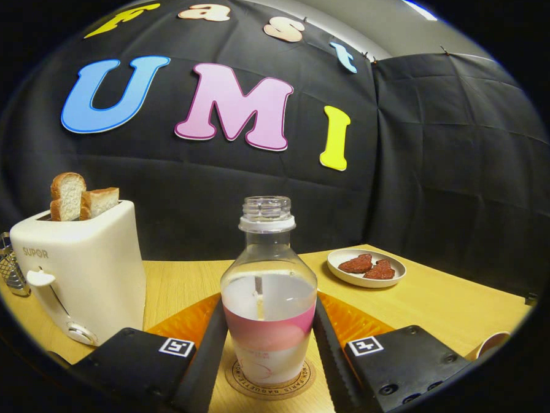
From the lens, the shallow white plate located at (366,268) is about 426 mm away.
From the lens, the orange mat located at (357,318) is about 95 mm away.
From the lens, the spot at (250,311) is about 97 mm away.
